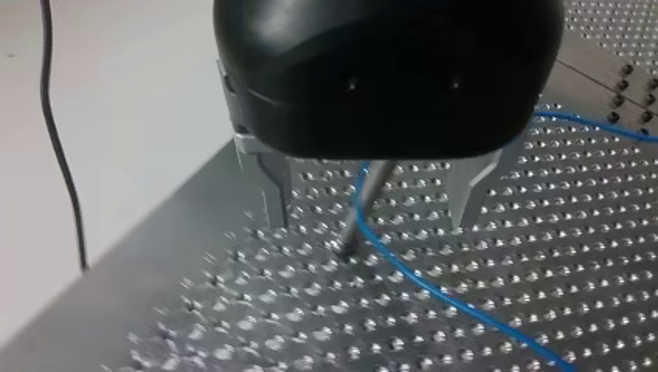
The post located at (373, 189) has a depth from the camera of 252 millimeters.
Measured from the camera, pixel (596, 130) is 436 millimeters away.
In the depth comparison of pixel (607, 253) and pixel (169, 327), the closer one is pixel (169, 327).
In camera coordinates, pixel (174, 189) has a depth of 310 millimeters.
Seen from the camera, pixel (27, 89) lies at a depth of 334 millimeters.
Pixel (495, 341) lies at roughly 300 millimeters from the camera.
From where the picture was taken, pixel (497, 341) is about 300 millimeters away.
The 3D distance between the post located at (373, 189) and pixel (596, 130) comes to 293 millimeters.
